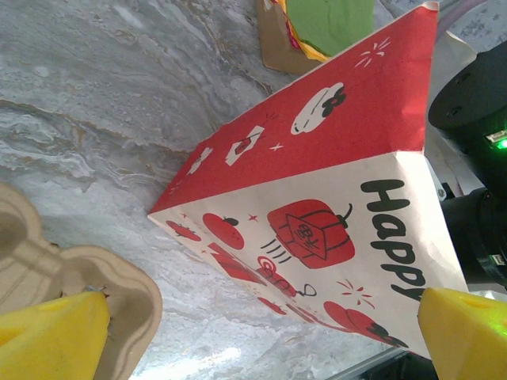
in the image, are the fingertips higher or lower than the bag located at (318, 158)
Lower.
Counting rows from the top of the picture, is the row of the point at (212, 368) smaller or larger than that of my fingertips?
Larger.
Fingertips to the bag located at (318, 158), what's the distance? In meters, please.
0.072 m.
